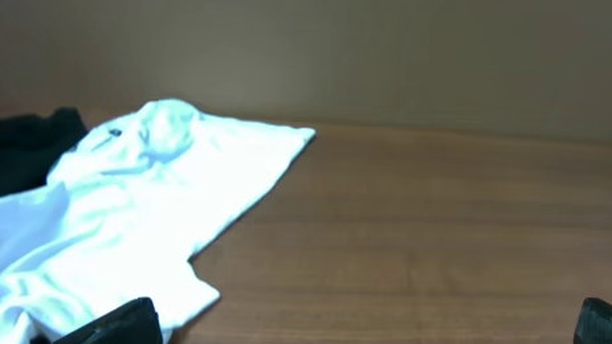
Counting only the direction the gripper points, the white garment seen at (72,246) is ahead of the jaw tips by eight inches.
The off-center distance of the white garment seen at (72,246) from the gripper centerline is nine inches to the left.
